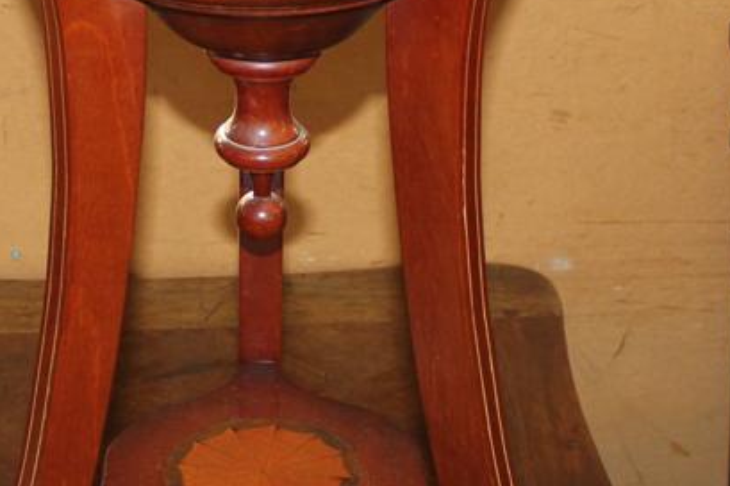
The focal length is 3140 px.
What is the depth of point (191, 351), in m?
2.240
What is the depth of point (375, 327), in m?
2.284
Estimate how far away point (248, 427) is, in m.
1.797
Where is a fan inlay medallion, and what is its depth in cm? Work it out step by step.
Pixel: (265, 474)
Edges: (172, 474), (357, 474)
Apparent span = 357 - 172 = 185 px
Real span ~ 10.2 cm
Depth = focal length * real span / apparent span = 3140 * 10.2 / 185 = 173.1 cm
